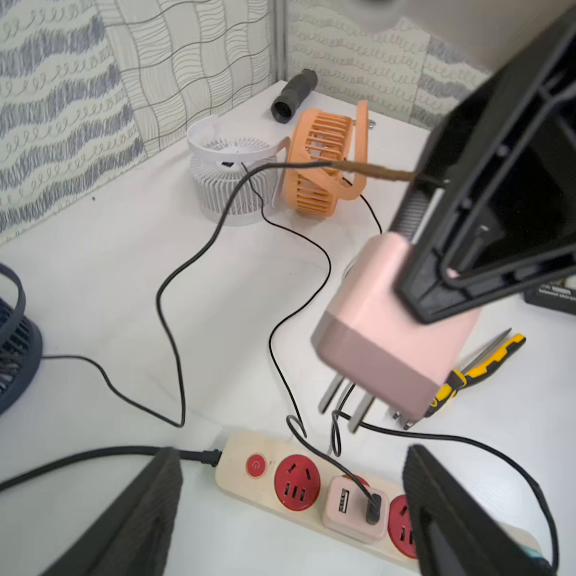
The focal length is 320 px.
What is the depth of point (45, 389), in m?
0.334
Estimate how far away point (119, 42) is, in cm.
49.0
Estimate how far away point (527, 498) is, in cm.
28.0
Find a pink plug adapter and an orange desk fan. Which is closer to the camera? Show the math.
Pink plug adapter: at (348, 502), depth: about 25.1 cm
Orange desk fan: at (313, 186), depth: about 42.1 cm
Comparison: 25.1 < 42.1
Closer to the camera: pink plug adapter
